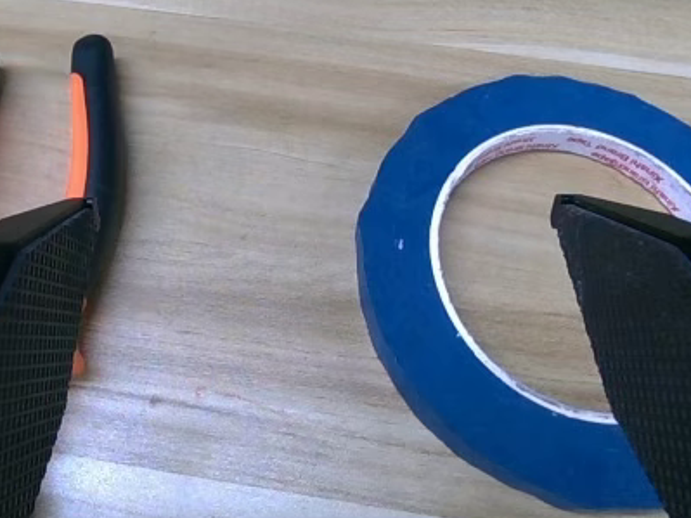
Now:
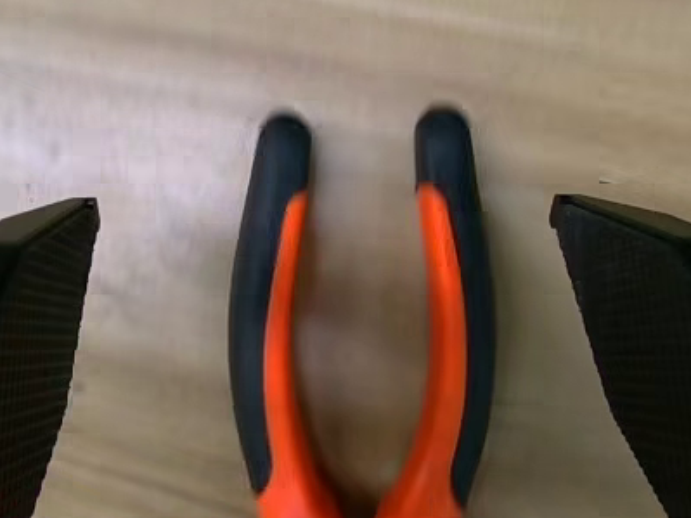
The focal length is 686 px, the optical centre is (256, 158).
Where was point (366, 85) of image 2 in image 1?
[47, 43]
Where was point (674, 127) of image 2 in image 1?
[268, 58]
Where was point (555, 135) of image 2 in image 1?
[184, 67]
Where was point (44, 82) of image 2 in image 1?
out of view
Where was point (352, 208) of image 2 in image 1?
[28, 118]
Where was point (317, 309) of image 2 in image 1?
out of view
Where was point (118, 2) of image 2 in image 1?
out of view
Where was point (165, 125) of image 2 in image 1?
out of view
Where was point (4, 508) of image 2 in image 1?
on the gripper
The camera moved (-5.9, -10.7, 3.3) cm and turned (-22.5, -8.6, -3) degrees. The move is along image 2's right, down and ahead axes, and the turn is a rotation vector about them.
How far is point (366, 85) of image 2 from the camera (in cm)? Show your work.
In image 1: (47, 43)
Lens distortion: small
With the camera's turn undone = (47, 43) rotated by (22.5, 8.6, 3) degrees = (147, -271)
Disparity in y = -271 - 85 = -356 px
Pixels from centre = -271 - 158 = -429 px
Depth = (focal length * move down - pixels from centre * move ahead) / disparity = (686 * (-10.7) - (-429) * 3.3) / (-356) = (-7340.2 - (-1415.7)) / (-356) = -5924.5 / (-356) = 16.6 cm
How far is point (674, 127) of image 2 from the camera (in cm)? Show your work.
In image 1: (268, 58)
Lens distortion: small
With the camera's turn undone = (268, 58) rotated by (22.5, 8.6, 3) degrees = (397, -252)
Disparity in y = -252 - 127 = -379 px
Pixels from centre = -252 - 158 = -410 px
Depth = (focal length * move down - pixels from centre * move ahead) / disparity = (686 * (-10.7) - (-410) * 3.3) / (-379) = (-7340.2 - (-1353)) / (-379) = -5987.2 / (-379) = 15.8 cm
